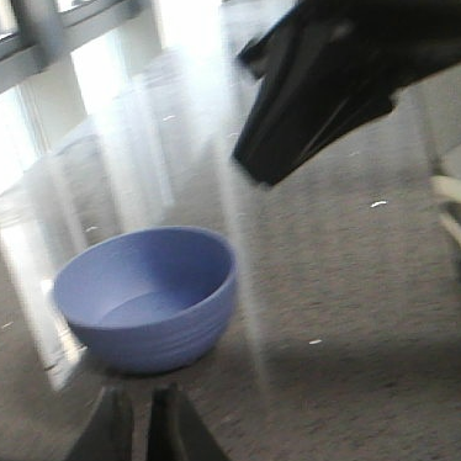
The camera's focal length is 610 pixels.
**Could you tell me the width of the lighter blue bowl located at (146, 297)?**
about 12.4 cm

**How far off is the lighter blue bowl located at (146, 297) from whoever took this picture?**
about 51.4 cm

